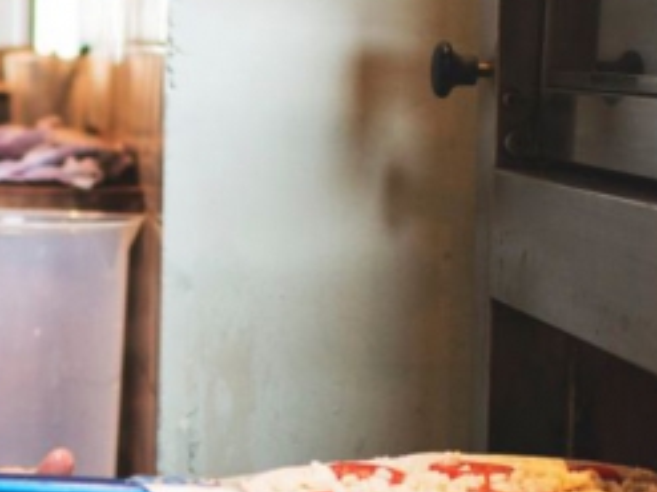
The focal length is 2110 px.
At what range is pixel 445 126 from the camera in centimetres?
217

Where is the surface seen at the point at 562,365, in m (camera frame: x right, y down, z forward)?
(0.18, 0.10, 1.75)

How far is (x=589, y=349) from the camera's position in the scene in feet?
5.57

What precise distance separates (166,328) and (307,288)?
149 mm

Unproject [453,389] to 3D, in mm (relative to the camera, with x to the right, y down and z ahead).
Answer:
(126, 148, 2217)

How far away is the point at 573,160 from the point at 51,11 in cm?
356

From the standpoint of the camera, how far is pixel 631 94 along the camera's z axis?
1506 millimetres

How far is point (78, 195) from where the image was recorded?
9.19 ft

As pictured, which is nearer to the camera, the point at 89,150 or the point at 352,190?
the point at 352,190

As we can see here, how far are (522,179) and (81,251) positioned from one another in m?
0.83

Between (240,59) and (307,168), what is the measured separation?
0.13 m

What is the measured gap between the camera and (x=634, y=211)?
142 cm

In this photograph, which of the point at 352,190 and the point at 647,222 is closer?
the point at 647,222

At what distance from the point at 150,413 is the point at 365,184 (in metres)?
0.36

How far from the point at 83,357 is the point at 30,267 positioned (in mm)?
130

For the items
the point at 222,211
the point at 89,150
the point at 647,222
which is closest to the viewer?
the point at 647,222

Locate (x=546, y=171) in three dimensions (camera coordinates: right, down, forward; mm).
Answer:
(169, -59, 1713)

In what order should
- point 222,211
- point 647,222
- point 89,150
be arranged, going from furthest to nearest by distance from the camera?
point 89,150
point 222,211
point 647,222

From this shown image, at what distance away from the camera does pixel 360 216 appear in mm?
2182

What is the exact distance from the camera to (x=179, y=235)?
84.5 inches

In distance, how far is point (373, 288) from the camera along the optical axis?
2.19 m

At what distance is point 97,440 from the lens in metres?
2.48

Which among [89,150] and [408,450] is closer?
[408,450]
